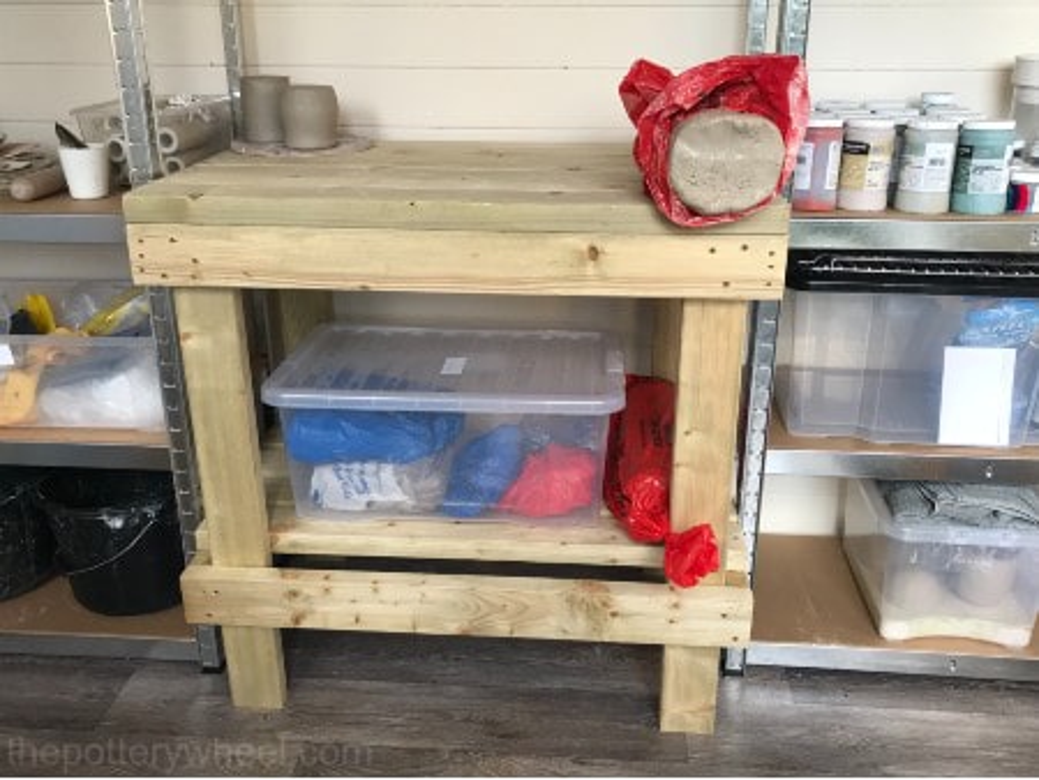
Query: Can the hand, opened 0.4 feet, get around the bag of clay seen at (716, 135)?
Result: no
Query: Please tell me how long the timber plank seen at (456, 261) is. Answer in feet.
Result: I'd say 3 feet.
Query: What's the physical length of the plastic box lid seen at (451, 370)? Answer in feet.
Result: 2 feet end to end.
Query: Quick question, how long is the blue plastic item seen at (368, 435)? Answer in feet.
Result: Looks like 1 foot.
